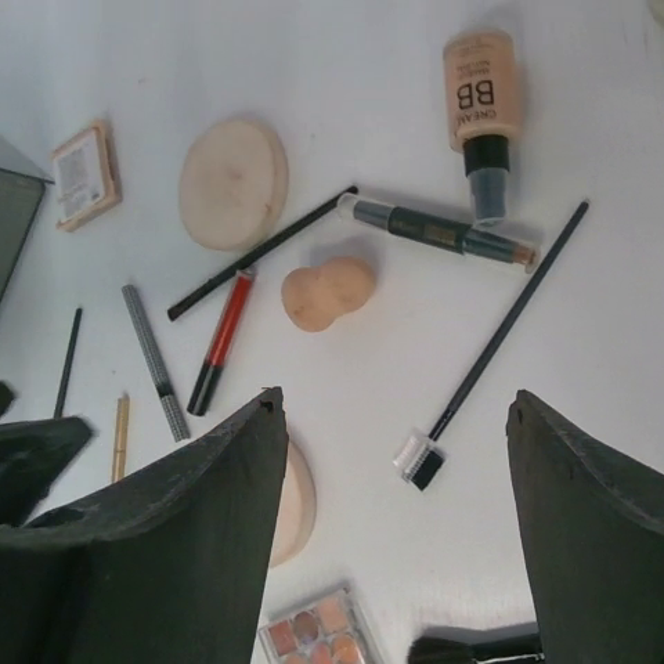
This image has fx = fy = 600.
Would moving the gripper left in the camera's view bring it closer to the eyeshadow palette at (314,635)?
yes
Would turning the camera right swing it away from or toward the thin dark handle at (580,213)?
toward
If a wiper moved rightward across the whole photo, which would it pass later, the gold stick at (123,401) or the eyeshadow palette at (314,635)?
the eyeshadow palette
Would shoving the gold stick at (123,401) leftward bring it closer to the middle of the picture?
no
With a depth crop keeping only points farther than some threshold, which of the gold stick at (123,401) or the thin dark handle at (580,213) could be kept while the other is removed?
the gold stick
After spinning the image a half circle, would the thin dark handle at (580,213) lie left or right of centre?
left
